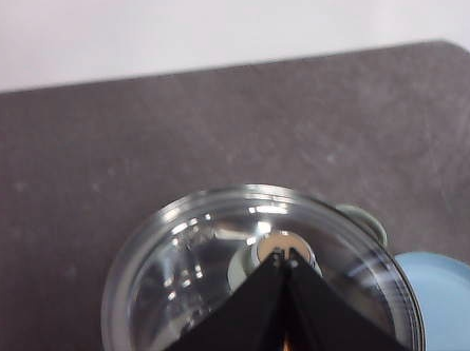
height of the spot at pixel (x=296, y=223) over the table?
12.3 centimetres

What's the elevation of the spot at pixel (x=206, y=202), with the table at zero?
13.9 centimetres

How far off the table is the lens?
45.2 centimetres

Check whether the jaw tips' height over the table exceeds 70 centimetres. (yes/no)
no

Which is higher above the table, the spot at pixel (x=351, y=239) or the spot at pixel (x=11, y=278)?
the spot at pixel (x=351, y=239)

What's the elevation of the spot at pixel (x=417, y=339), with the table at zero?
12.7 centimetres

